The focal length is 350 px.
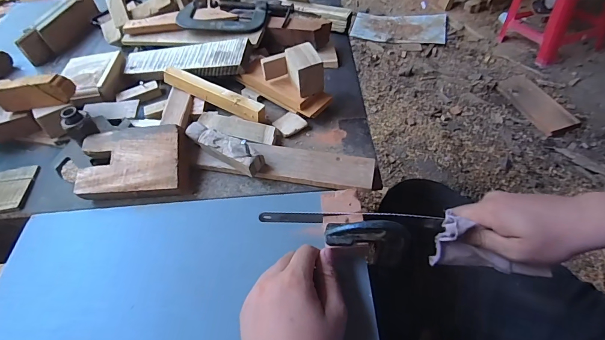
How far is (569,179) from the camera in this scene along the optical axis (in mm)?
1238

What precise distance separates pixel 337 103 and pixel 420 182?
245 mm

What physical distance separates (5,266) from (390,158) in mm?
1219

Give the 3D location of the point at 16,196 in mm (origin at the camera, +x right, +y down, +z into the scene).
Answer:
(-376, 34, 458)

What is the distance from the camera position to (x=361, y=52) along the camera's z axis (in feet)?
6.36

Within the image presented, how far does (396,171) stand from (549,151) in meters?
0.58

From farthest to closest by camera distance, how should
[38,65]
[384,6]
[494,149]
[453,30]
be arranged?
[384,6]
[453,30]
[494,149]
[38,65]

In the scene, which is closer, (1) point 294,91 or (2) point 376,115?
(1) point 294,91

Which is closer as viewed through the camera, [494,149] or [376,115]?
[494,149]

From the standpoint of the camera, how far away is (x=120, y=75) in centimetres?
57.5

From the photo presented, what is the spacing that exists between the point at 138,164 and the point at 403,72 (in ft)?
5.26

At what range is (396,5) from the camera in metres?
2.27

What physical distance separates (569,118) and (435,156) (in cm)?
58.2

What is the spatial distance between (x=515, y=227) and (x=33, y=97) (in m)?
0.62

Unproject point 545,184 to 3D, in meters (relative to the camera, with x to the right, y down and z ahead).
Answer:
(0.861, 0.050, 1.234)

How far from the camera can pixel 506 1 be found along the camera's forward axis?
6.407 ft

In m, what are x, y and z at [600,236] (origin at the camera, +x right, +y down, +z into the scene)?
(0.271, 0.061, 0.317)

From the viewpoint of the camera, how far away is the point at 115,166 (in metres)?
0.44

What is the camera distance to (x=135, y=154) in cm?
44.2

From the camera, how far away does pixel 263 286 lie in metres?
0.29

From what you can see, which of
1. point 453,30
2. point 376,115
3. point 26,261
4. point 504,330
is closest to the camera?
point 26,261

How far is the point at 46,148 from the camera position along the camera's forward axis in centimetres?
51.3

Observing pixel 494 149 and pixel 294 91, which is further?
pixel 494 149
